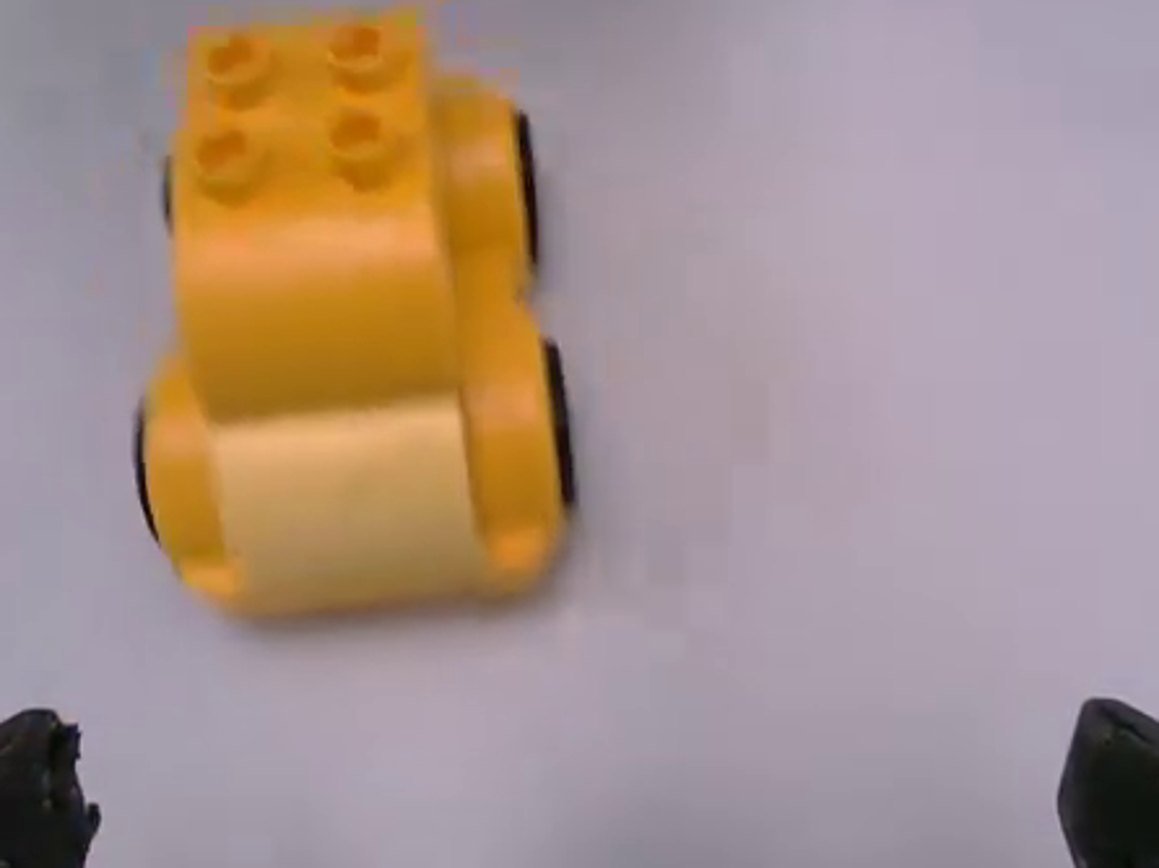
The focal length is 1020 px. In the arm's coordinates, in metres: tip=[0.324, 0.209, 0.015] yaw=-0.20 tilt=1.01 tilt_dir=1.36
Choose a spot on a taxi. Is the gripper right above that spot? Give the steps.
Taxi: at (341, 313)
Spot straight below the gripper: (569, 849)
Error right in the picture ≈ -0.028 m
Error up in the picture ≈ 0.054 m
Picture right, in the arm's axes = (cos(yaw), sin(yaw)) = (cos(-0.20), sin(-0.20)) = (0.980, -0.199)
Picture up, in the arm's axes = (-sin(yaw), cos(yaw)) = (0.199, 0.980)
Move = error right × picture right + error up × picture up = -0.028 × (0.980, -0.199) + 0.054 × (0.199, 0.980) = (-0.017, 0.058) m
Goal = tip + move = (0.324, 0.209) + (-0.017, 0.058) = (0.307, 0.267) m
Length of the move = √((-0.017)² + 0.058²) = 0.060 m
Lined up (within 0.02 m)? 0.060 ≥ 0.02, so no
